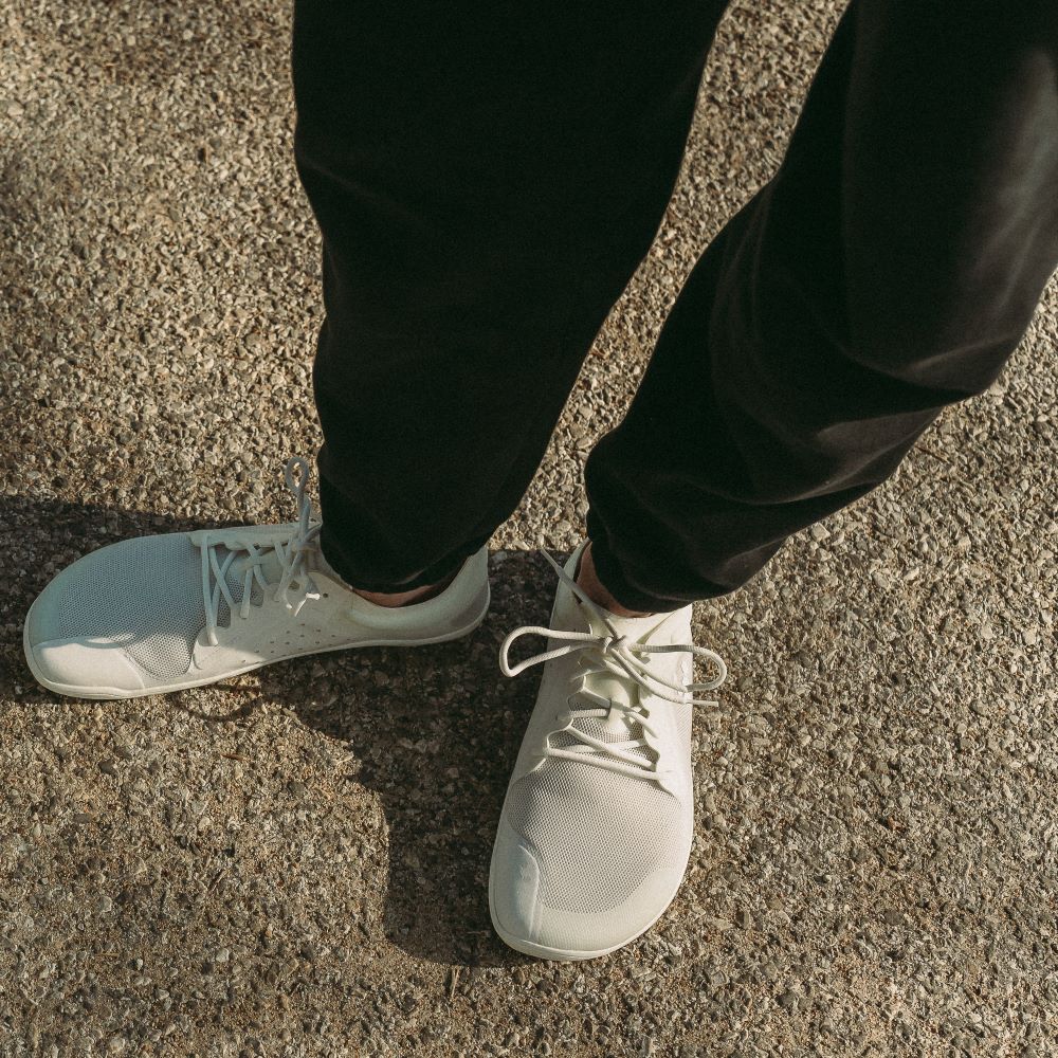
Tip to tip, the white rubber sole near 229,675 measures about 262 mm.
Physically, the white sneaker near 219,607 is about 269 mm in length.
